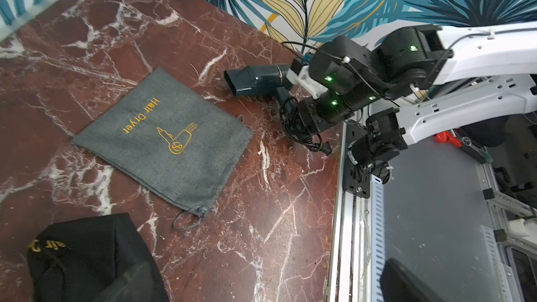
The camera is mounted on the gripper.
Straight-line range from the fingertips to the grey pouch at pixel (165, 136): 408 mm.
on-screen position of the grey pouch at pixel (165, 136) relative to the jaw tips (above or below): Above.
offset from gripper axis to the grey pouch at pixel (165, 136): Left 192 mm; down 116 mm.
